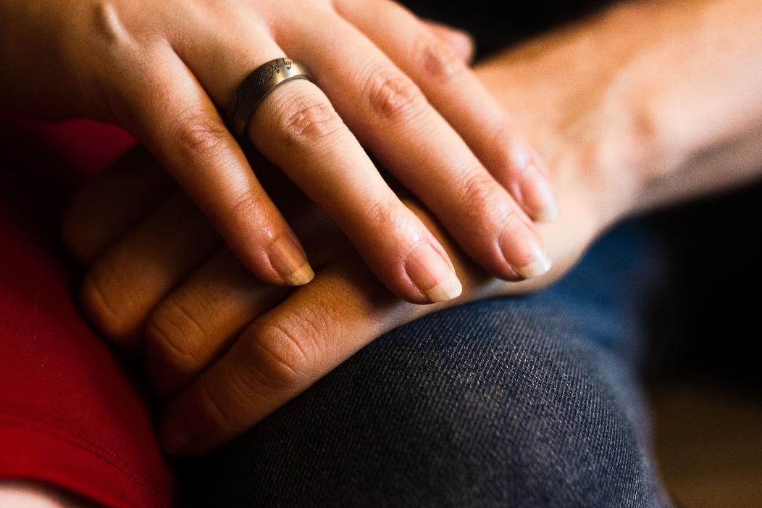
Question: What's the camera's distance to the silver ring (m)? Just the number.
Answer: 0.232

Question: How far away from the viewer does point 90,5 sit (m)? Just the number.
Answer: 0.239

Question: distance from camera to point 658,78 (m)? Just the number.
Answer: 0.298

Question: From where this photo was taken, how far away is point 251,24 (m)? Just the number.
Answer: 0.237

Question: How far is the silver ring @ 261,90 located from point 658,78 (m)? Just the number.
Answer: 0.135

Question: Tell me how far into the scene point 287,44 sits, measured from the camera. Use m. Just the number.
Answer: 0.243

